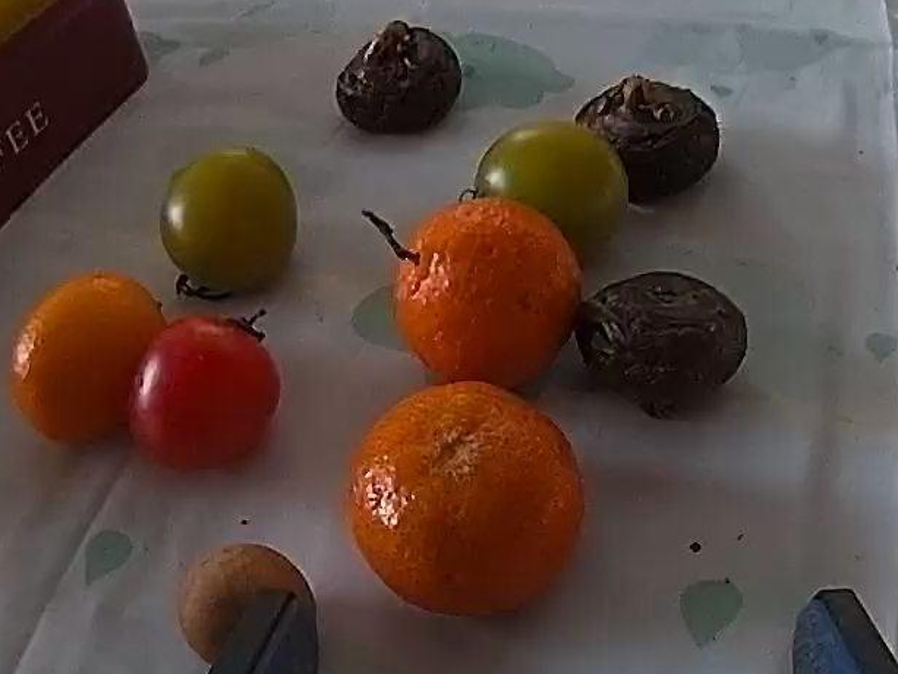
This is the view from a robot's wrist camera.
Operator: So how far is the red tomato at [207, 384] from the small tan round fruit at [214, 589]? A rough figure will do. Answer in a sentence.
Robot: The red tomato at [207, 384] and the small tan round fruit at [214, 589] are 5 cm apart.
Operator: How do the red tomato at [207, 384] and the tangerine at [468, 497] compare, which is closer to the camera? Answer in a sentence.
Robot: Between the red tomato at [207, 384] and the tangerine at [468, 497], the one more in the foreground is the tangerine.
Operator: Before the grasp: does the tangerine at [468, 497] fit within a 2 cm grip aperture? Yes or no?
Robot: No
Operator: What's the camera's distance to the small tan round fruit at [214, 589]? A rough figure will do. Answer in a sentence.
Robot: From the viewpoint of this photo, the small tan round fruit at [214, 589] is 15 cm away.
